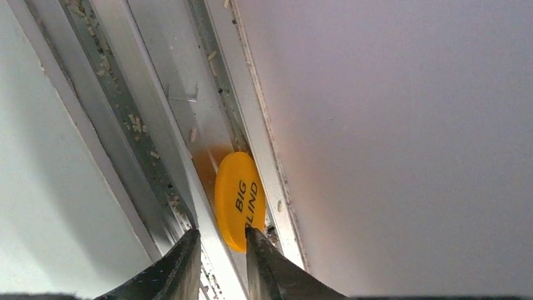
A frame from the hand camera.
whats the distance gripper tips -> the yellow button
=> 0.9 inches
